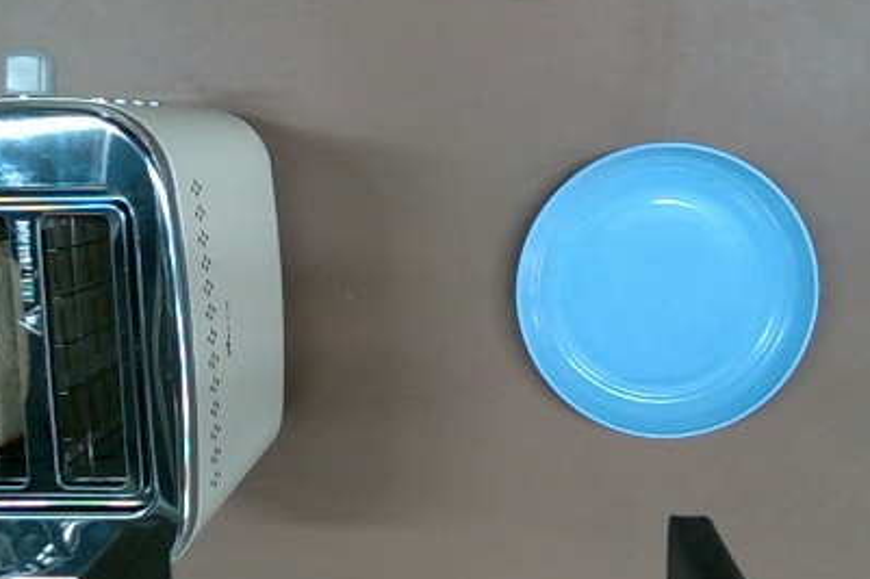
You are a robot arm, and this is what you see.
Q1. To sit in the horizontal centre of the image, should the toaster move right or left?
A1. right

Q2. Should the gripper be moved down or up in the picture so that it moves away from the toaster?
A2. down

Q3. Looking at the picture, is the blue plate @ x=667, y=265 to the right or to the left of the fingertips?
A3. right

